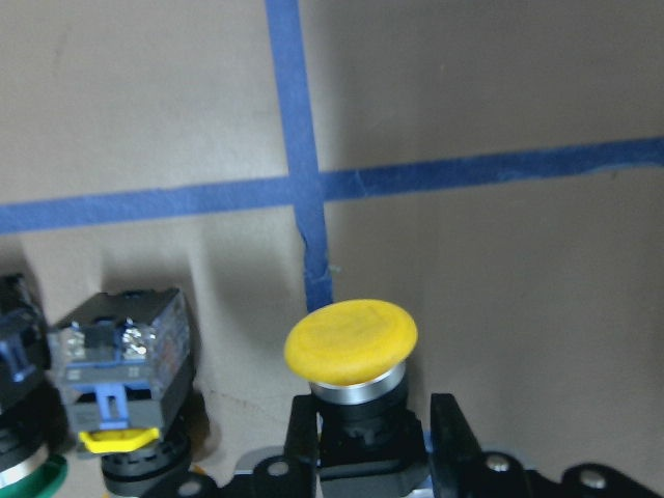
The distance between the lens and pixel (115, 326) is 17.6 centimetres.
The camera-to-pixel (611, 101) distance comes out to 19.7 centimetres.
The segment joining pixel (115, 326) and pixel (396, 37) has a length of 15.3 centimetres.
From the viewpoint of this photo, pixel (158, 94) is 19.2 centimetres away.
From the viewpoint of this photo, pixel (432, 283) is 21.0 centimetres away.
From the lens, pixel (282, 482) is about 10.7 centimetres away.
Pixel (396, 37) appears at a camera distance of 18.9 centimetres.
